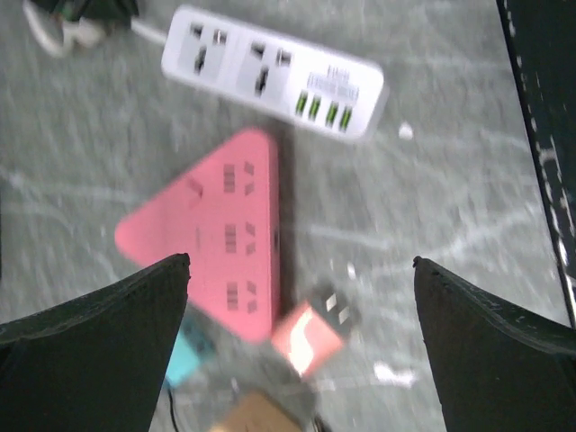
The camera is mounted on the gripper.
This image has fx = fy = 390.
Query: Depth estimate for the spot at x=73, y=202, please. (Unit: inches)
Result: The camera is 14.5 inches from the spot at x=73, y=202.
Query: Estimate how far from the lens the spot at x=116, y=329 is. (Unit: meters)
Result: Maybe 0.098 meters.
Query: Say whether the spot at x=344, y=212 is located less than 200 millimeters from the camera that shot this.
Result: Nope
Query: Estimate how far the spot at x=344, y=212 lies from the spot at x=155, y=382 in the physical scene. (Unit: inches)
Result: Roughly 7.4 inches.
